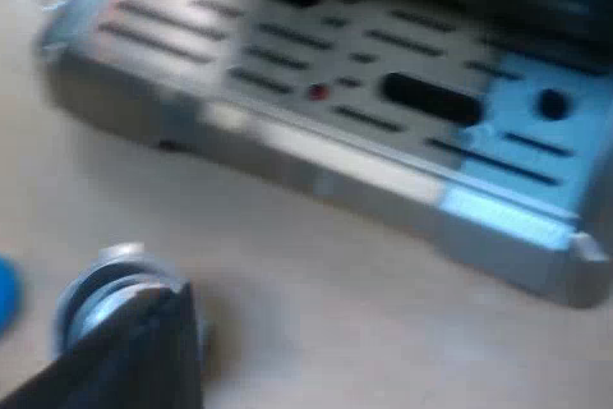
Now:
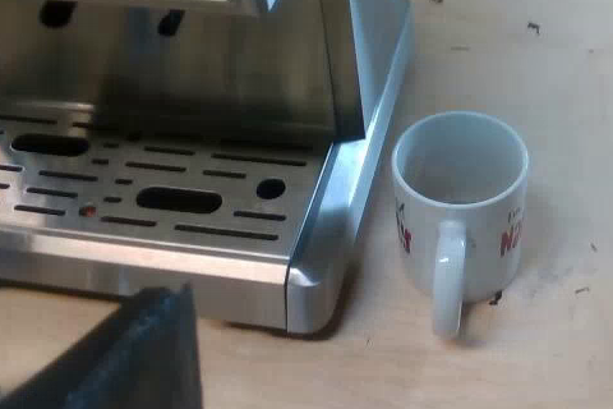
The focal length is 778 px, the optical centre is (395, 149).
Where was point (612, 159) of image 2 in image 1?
out of view
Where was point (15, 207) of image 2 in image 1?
[232, 71]
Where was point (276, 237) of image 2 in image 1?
[558, 181]
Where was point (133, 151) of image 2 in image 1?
[377, 14]
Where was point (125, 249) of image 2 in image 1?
[363, 157]
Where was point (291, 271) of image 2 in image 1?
[574, 236]
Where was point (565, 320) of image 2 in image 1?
out of view
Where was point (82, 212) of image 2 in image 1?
[311, 94]
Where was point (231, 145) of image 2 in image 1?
[502, 27]
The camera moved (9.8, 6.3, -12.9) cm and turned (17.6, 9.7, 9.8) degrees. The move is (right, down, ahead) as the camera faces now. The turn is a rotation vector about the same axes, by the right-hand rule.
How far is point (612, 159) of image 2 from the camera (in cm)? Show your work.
Same point in image 1: out of view, so can't triangulate
Depth: about 58.8 cm
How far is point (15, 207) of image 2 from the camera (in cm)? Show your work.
Same point in image 1: (232, 71)
Lens distortion: small
With the camera's turn undone = (232, 71) rotated by (-17.6, -9.7, -9.8) degrees = (92, 358)
Shift in y = 358 - 207 = 151 px
Pixels from centre = 358 - 149 = 209 px
Depth = (focal length * move down - pixels from centre * move ahead) / shift = (778 * 6.3 - 209 * (-12.9)) / 151 = (4901.4 - (-2696.1)) / 151 = 7597.5 / 151 = 50.3 cm
